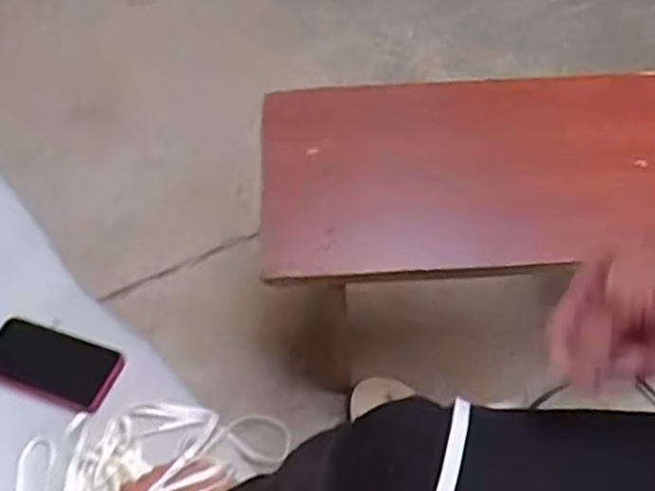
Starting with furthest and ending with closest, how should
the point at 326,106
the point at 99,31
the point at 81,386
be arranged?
the point at 99,31 > the point at 81,386 > the point at 326,106

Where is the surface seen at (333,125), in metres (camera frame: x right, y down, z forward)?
(0.006, -0.123, 0.742)

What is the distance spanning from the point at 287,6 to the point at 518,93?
675 millimetres

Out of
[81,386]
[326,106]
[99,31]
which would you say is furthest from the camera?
[99,31]

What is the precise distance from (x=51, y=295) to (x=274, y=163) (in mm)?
408

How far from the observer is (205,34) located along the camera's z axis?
1.40 m

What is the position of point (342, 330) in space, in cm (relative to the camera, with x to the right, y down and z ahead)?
(1.9, 10.5, 89.1)

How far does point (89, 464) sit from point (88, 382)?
0.10 m

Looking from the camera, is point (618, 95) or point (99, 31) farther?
point (99, 31)

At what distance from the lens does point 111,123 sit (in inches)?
50.41

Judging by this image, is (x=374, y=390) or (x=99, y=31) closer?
(x=374, y=390)

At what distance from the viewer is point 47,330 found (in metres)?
0.90

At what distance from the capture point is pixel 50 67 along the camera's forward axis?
1412 mm

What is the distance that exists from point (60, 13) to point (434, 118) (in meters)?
0.95

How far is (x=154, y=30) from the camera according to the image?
144.1 cm

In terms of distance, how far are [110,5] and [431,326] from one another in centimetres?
95.5

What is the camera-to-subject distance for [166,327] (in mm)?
903

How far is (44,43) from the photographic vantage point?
1.42m

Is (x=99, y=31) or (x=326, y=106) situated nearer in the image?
(x=326, y=106)

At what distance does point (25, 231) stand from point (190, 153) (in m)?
0.33

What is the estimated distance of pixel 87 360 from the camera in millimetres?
880

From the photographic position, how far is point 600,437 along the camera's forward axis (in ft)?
1.37

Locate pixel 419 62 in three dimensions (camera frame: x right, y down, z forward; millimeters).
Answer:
(155, -310, 1225)
